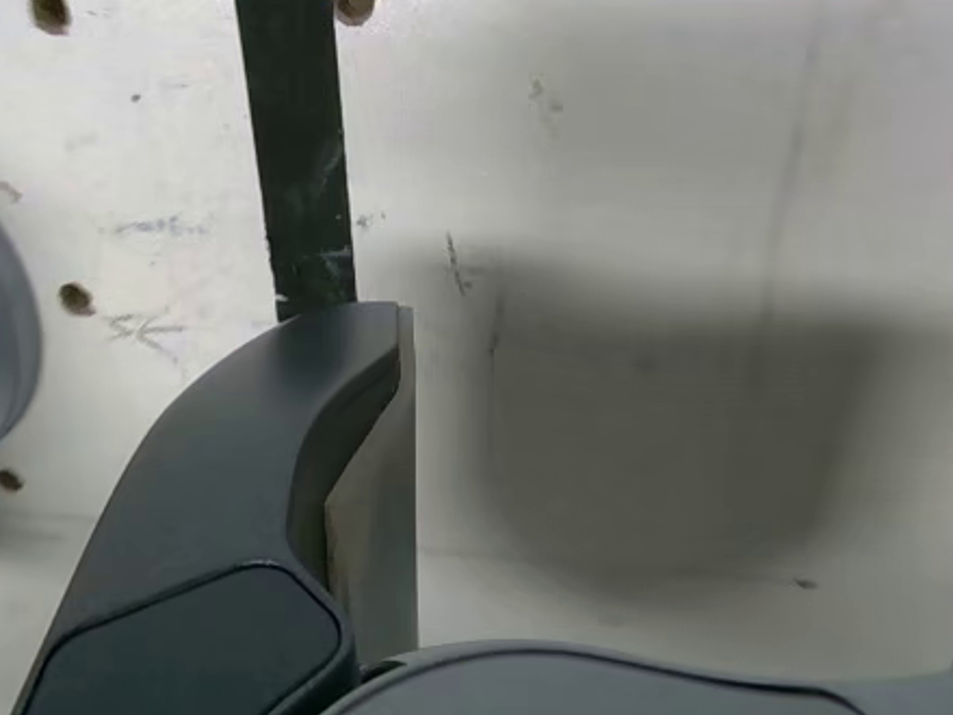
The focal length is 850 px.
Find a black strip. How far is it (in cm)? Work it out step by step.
Location: (293, 126)
Edge pixels: (253, 133), (341, 125)
Apparent size = sqrt((341 - 253)^2 + (133 - 125)^2) = 88 px
True size ≈ 1.9 cm
Depth = focal length * true size / apparent size = 850 * 1.9 / 88 = 18.4 cm
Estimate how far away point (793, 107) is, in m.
0.154
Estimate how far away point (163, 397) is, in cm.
21.6
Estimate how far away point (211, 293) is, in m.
0.197
